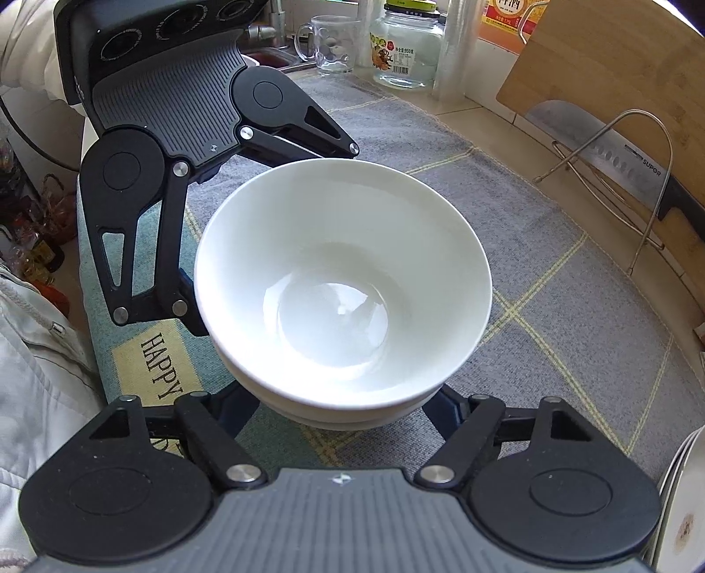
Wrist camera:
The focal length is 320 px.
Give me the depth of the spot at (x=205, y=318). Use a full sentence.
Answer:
The distance from the camera to the spot at (x=205, y=318) comes out to 92 mm.
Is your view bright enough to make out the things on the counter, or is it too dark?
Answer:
Bright enough
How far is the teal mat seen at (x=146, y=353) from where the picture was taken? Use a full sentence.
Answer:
From where the picture was taken, the teal mat seen at (x=146, y=353) is about 186 mm away.
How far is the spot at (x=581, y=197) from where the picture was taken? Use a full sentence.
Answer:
The spot at (x=581, y=197) sits 297 mm from the camera.
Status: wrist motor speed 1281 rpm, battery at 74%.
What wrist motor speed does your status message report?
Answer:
1281 rpm
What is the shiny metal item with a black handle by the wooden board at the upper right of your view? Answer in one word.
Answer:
Knife
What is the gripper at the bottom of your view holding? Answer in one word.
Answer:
Bowl
